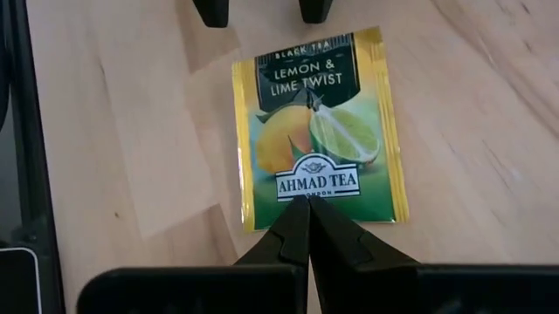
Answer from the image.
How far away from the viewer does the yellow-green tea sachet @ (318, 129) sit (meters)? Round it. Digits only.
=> 0.11
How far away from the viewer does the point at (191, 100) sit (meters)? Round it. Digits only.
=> 0.14
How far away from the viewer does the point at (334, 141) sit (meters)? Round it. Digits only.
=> 0.11
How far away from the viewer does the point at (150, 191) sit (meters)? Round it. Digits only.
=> 0.14
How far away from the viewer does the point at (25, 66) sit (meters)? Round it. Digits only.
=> 0.18
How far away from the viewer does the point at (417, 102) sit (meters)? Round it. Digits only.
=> 0.11
